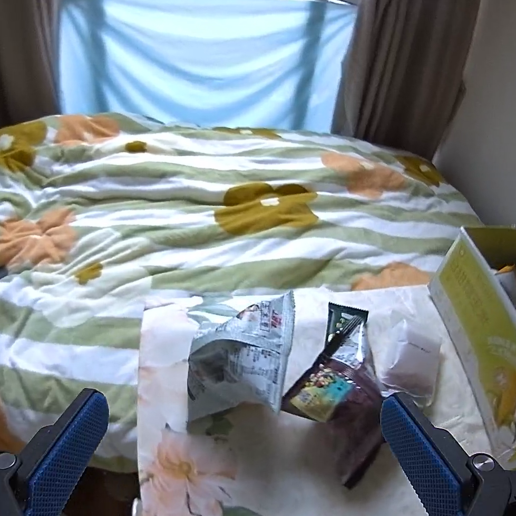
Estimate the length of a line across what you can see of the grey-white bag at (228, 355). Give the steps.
Actual span ~ 8.9 cm
Edges: (188, 357), (289, 354)
Span in pixels = sqrt((289 - 188)**2 + (357 - 354)**2) = 101 px
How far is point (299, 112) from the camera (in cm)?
130.3
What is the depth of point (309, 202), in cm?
81.6
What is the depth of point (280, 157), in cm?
92.7
